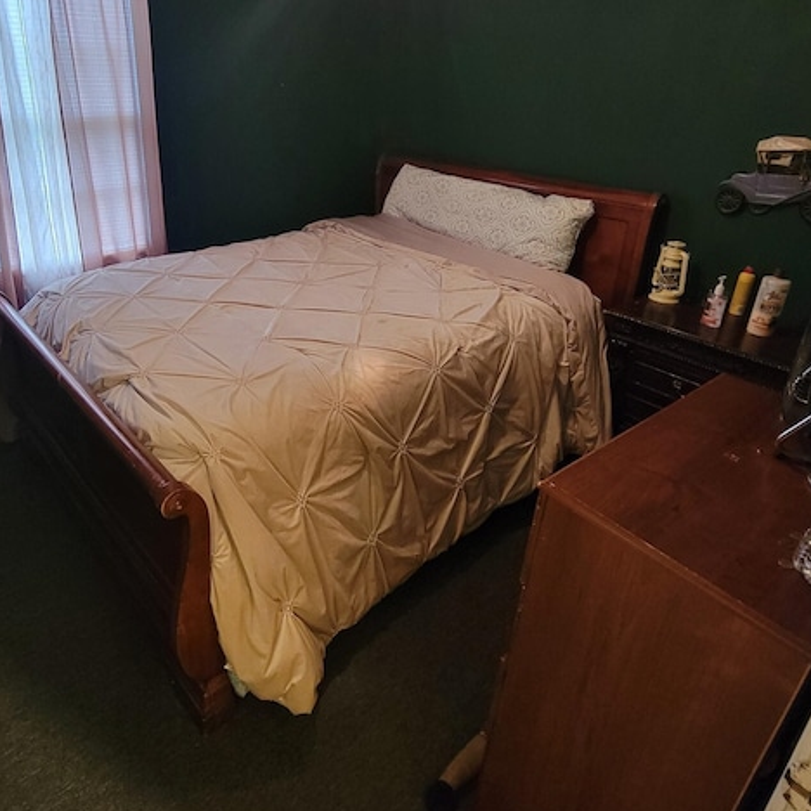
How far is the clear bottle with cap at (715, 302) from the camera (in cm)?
236.7
